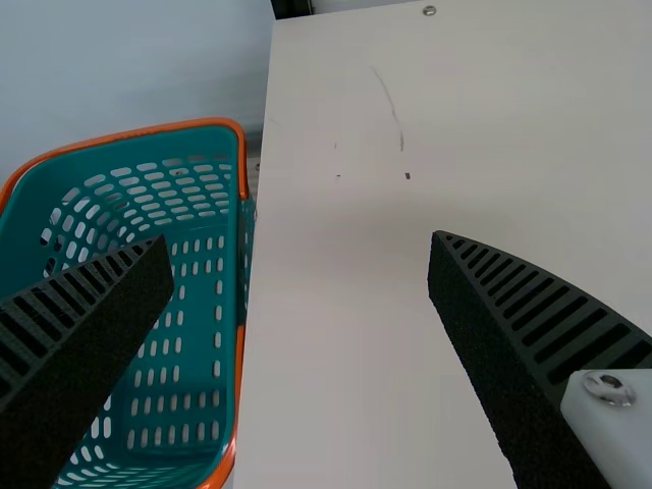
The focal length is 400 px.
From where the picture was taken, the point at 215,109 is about 25 in away.
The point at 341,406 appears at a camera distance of 10 in.
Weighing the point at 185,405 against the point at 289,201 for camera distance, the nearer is the point at 289,201.
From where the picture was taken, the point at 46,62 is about 21 in away.
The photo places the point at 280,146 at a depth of 14 in.
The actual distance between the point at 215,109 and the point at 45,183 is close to 11 in.
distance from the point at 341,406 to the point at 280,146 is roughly 9 in
